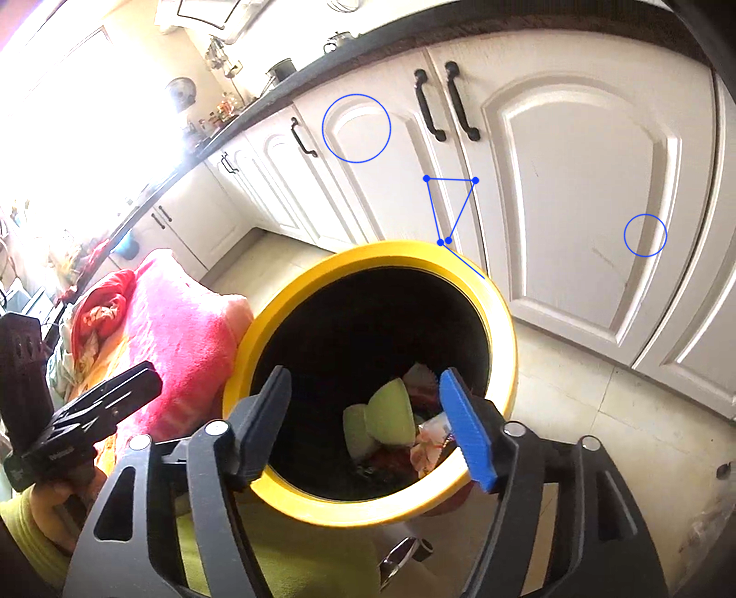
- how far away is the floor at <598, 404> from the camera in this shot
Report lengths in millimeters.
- 440 mm
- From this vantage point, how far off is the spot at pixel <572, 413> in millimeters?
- 463 mm
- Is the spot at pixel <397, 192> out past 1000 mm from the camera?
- nope
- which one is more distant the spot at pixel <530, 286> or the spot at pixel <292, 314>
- the spot at pixel <530, 286>
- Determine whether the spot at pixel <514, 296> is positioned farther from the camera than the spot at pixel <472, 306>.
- yep
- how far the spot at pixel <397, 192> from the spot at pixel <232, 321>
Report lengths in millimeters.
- 449 mm
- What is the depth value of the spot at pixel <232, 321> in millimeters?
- 288 mm
